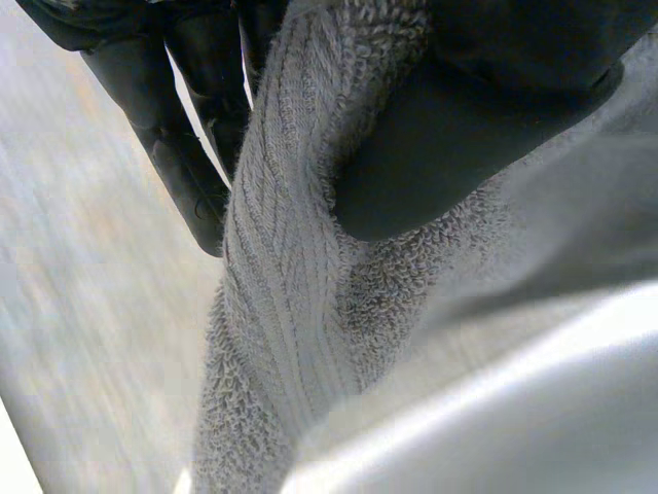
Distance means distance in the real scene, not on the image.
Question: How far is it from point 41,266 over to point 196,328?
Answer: 205 mm

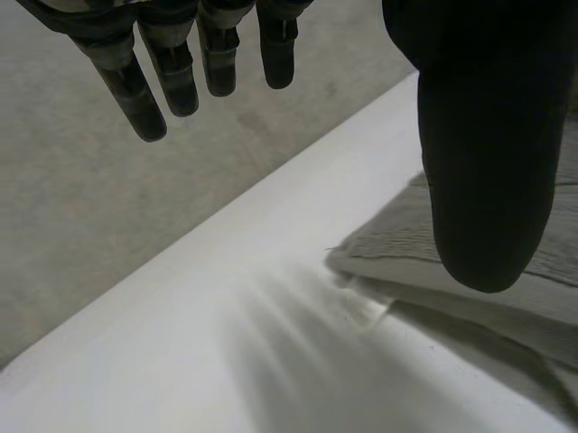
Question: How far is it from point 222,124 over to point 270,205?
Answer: 190 mm

